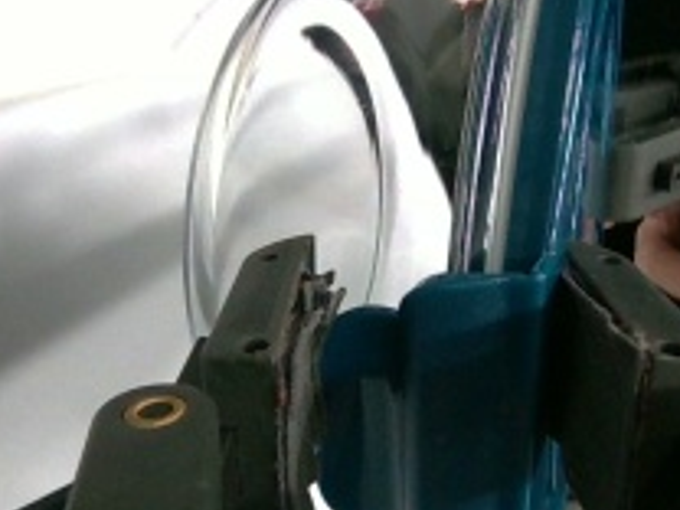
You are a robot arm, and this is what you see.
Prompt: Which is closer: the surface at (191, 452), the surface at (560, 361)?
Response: The surface at (191, 452).

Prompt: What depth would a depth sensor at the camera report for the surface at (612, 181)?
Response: 193 millimeters.

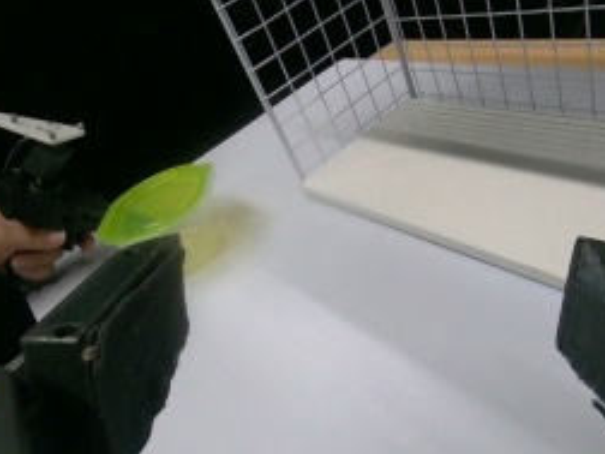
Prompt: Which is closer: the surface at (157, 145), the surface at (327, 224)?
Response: The surface at (327, 224).

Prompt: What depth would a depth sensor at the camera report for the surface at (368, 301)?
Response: 342 millimeters.

